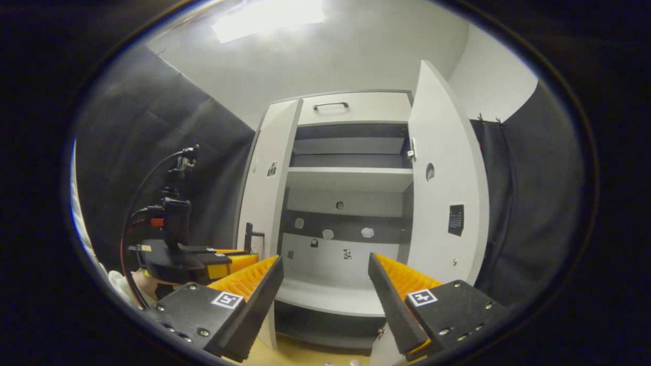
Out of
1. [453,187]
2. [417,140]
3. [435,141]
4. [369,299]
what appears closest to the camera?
[453,187]

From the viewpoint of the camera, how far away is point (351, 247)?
593 mm

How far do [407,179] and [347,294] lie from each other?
43.6cm

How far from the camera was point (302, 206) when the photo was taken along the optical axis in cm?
70.7

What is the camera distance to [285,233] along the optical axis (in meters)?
0.698

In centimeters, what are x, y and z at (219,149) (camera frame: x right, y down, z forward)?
(-59.3, -21.4, 79.0)

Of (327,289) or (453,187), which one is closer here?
(453,187)

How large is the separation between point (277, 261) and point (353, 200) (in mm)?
534

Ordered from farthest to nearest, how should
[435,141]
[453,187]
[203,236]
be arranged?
[203,236] → [435,141] → [453,187]

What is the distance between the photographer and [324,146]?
1.986 feet

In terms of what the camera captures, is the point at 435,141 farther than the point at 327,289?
No

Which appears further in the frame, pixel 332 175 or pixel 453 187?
pixel 332 175

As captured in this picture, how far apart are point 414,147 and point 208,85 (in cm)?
105.9

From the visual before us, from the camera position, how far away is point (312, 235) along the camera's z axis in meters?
0.659

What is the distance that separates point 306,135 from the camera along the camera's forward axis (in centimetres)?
52.5

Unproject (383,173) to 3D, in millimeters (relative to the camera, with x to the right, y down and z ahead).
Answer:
(135, -25, 374)

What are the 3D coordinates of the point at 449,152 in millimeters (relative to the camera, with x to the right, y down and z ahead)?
(142, -41, 151)

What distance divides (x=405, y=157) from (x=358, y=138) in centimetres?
17.0

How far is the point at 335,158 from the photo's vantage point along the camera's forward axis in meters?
0.686

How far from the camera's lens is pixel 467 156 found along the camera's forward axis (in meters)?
0.112

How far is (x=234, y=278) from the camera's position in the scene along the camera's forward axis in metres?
0.085

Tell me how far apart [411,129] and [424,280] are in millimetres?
358

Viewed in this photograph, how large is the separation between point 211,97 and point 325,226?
997mm
